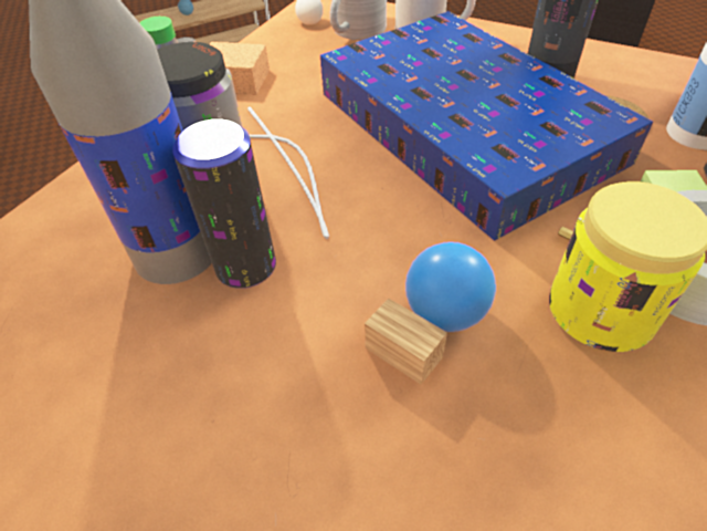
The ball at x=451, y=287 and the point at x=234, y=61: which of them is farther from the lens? The point at x=234, y=61
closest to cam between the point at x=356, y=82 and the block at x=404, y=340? The block at x=404, y=340
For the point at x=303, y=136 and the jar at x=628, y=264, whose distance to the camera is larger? The point at x=303, y=136
